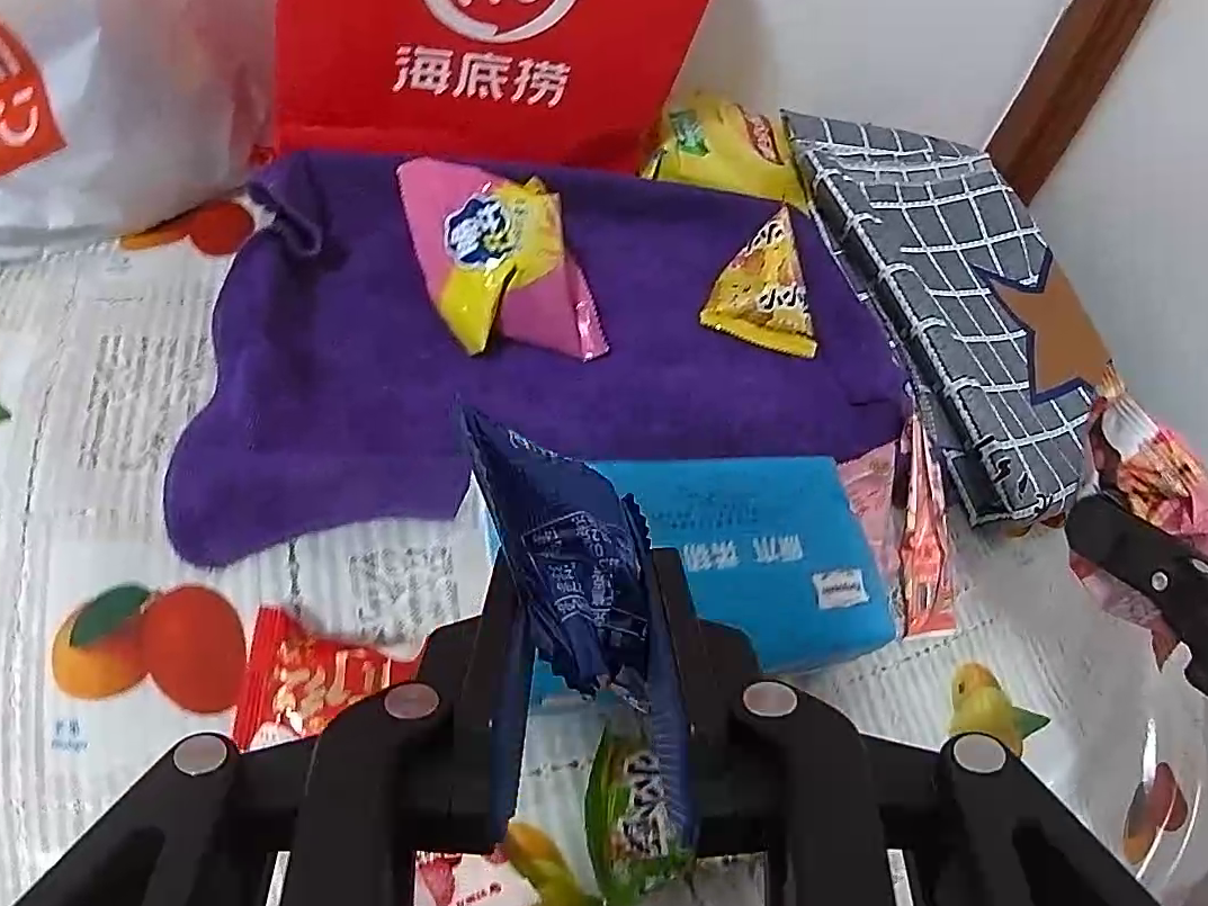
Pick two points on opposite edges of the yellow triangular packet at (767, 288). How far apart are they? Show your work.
Physical size ≈ 6.1 cm
Edges: (703, 303), (804, 281)
Size in pixels = √((804 − 703)² + (303 − 281)²) = 103 px
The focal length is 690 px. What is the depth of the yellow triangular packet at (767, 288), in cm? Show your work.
Distance = focal length × physical size ÷ size in pixels = 690 × 6.1 ÷ 103 = 40.9 cm
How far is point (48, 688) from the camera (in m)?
0.18
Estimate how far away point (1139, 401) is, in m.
0.52
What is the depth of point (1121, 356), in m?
0.54
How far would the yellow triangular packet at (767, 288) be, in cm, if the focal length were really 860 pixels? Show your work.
Distance = focal length × physical size ÷ size in pixels = 860 × 6.1 ÷ 103 = 50.9 cm
